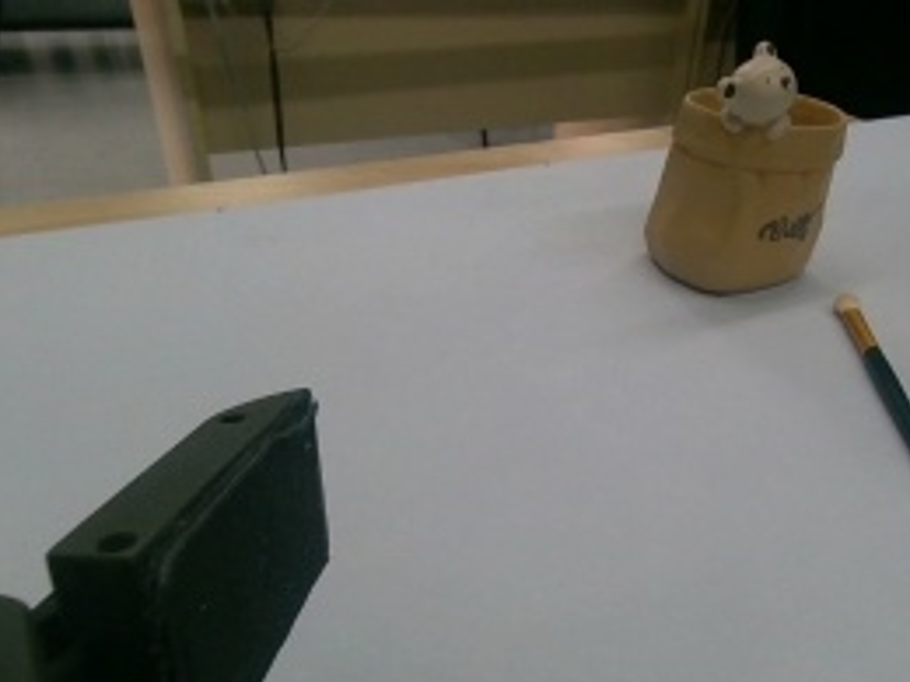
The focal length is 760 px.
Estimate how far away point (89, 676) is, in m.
0.066
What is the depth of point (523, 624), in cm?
19.7
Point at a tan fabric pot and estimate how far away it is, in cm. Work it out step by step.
Location: (733, 222)
Edges: (714, 293), (760, 132)
Size in pixels = sqrt((760 - 714)**2 + (293 - 132)**2) = 167 px
Physical size ~ 7.2 cm
Distance from the camera = focal length * physical size / size in pixels = 760 * 7.2 / 167 = 32.8 cm
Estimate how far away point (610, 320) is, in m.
0.330
